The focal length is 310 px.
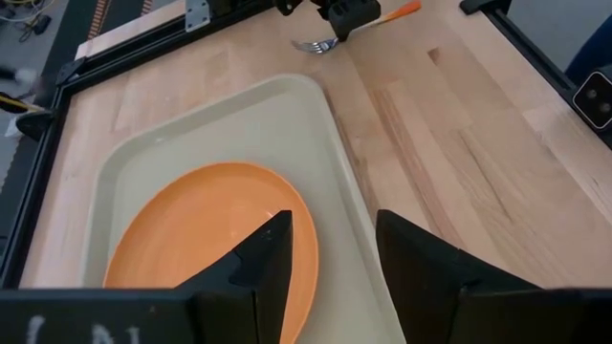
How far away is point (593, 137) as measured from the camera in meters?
0.30

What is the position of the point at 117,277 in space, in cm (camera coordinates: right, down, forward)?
(-22.0, 11.7, 35.3)

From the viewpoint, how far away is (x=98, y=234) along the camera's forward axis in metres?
0.41

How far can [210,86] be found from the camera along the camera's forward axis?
525 mm

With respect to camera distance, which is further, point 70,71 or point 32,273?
point 70,71

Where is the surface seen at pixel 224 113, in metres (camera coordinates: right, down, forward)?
(-0.129, -0.095, 0.471)

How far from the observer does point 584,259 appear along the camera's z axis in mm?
258

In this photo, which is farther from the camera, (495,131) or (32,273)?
(32,273)

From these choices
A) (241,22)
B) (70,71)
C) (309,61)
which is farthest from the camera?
(70,71)

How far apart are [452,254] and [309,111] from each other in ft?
1.22

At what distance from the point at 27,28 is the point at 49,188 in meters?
4.49

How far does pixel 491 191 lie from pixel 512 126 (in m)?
0.08

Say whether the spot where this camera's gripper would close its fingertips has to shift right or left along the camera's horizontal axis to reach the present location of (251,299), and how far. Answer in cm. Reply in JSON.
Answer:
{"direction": "left", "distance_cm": 2.1}

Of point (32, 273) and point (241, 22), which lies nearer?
point (32, 273)

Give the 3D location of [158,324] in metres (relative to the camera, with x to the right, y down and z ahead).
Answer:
(-0.018, 0.018, 0.036)

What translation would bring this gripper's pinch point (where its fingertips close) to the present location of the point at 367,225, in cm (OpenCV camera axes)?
(4.7, 3.0, 19.3)

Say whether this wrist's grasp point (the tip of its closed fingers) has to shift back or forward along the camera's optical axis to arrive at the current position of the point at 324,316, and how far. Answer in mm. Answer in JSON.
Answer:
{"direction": "forward", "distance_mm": 186}

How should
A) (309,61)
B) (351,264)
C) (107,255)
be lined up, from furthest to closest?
(309,61) → (107,255) → (351,264)

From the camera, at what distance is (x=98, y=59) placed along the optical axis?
0.65 m

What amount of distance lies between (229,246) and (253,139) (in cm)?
15.2

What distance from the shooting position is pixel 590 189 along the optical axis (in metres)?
0.28

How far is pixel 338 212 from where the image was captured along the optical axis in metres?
0.34

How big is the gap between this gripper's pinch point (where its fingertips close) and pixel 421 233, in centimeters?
3.2

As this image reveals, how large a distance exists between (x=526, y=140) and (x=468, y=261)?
32.3 centimetres

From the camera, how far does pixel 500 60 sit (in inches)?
14.98

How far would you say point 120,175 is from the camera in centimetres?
48.0

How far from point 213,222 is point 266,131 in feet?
0.47
